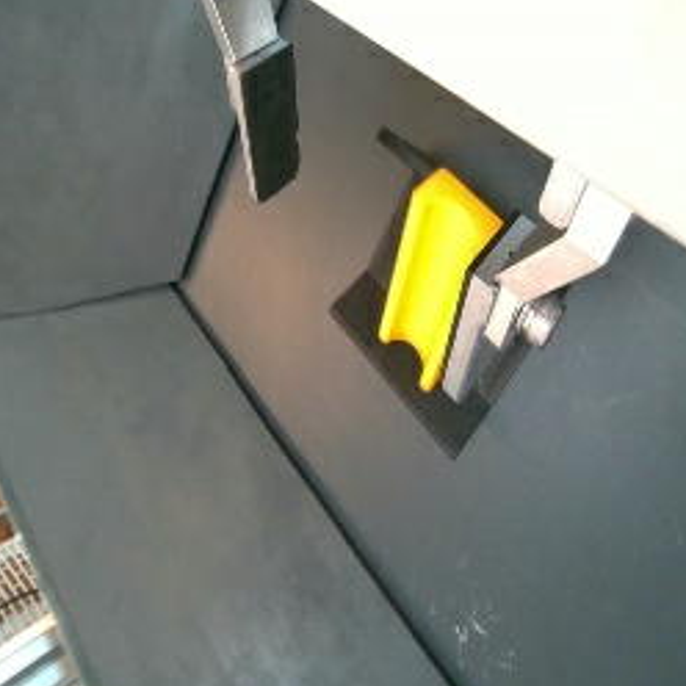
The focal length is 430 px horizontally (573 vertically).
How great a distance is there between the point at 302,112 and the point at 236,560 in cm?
28.7

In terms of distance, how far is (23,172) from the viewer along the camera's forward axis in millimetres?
391

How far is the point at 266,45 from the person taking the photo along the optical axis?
140 mm

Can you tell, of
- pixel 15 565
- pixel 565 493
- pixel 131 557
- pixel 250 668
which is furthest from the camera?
pixel 15 565

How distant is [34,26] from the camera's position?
0.346 metres

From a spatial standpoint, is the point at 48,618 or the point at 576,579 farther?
the point at 48,618

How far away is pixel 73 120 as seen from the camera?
0.376 metres

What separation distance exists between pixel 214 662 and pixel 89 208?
1.073 feet

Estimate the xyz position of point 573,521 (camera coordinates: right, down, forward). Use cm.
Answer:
(15.1, 8.8, 28.2)

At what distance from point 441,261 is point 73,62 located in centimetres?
33.5

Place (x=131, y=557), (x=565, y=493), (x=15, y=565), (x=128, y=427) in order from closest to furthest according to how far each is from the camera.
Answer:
(x=565, y=493)
(x=131, y=557)
(x=128, y=427)
(x=15, y=565)

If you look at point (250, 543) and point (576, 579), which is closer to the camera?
point (576, 579)

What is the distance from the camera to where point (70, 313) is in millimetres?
445

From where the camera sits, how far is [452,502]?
0.324 meters

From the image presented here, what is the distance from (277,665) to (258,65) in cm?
32.0

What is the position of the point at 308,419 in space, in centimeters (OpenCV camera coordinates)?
(-3.1, 5.1, 38.5)

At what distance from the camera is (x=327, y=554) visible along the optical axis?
35.9 cm

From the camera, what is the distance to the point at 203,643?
336 millimetres

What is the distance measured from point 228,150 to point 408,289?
0.227 metres

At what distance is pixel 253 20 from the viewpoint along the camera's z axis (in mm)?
135

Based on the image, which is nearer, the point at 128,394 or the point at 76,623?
the point at 76,623

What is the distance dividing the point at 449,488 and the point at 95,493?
0.306 m

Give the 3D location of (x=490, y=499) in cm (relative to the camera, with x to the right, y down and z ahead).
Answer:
(10.6, 8.4, 30.9)
